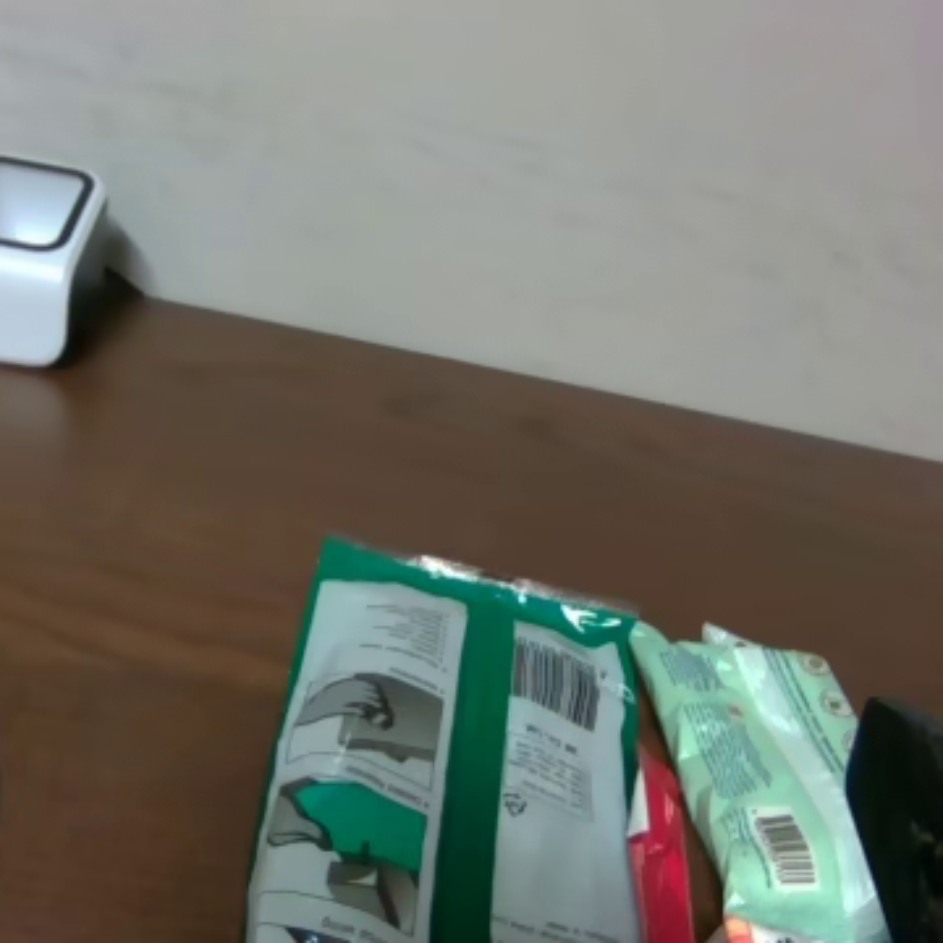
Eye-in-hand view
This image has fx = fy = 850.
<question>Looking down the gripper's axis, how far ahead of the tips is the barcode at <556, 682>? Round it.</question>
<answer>0.19m.</answer>
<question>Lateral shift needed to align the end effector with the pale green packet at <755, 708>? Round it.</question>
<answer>Right by 0.13m.</answer>
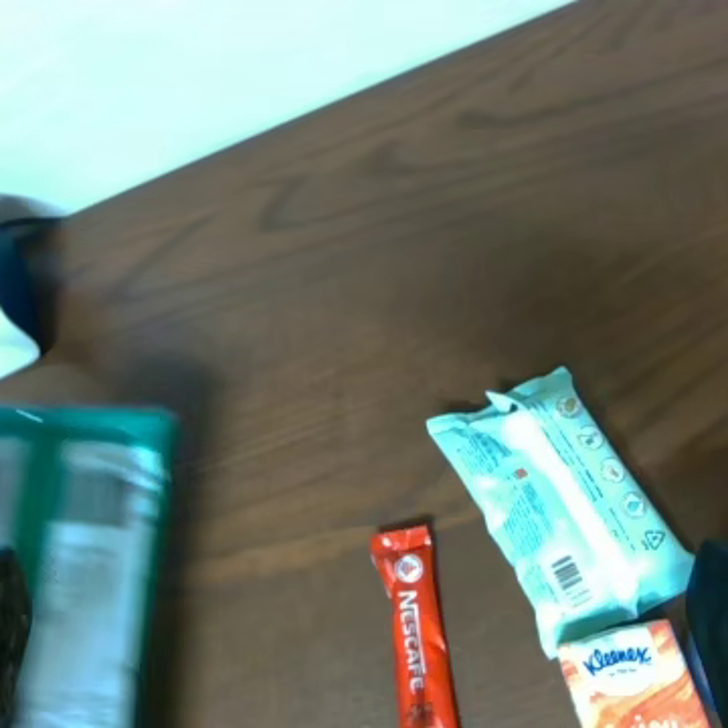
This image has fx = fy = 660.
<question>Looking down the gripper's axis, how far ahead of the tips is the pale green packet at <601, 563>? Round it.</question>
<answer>0.18m.</answer>
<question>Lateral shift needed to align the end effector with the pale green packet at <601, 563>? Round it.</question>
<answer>Right by 0.12m.</answer>
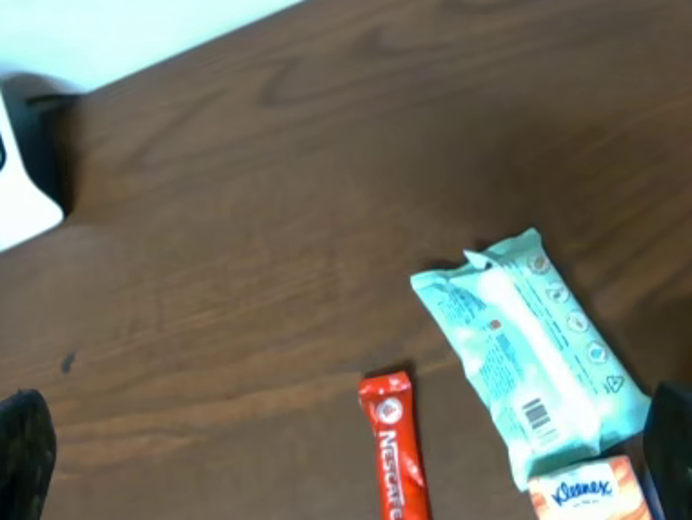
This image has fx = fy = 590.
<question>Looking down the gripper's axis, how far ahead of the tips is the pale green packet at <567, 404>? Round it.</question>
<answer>0.18m.</answer>
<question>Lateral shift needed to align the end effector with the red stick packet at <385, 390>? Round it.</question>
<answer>Right by 0.03m.</answer>
